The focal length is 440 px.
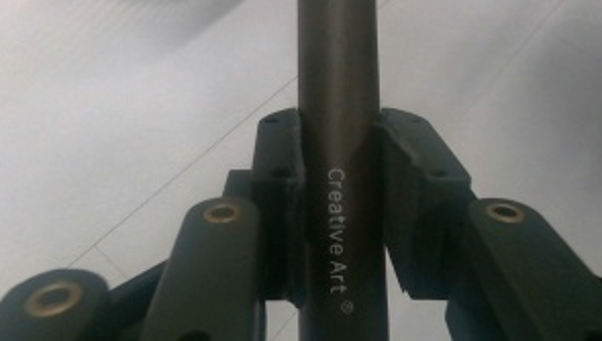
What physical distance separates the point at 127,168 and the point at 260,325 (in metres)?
0.189

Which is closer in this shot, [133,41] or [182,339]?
[182,339]

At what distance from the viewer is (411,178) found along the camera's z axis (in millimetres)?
86

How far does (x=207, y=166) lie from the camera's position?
23.5cm

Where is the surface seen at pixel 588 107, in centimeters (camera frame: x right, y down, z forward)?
(18.1, -4.0, 27.4)

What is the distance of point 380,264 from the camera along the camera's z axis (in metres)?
0.102

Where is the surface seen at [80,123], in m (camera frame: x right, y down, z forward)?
(-0.120, -0.025, 0.243)

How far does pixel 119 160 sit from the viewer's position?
0.233 meters

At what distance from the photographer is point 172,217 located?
219 mm

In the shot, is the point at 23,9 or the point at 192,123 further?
the point at 23,9

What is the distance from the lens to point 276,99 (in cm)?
26.0

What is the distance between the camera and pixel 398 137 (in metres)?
0.098

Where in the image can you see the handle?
(341, 180)

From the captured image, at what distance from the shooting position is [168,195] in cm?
22.5

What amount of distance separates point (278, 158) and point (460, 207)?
0.122ft

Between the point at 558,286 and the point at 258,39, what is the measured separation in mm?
252

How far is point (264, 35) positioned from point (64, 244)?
0.168 m

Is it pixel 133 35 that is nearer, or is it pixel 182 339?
pixel 182 339
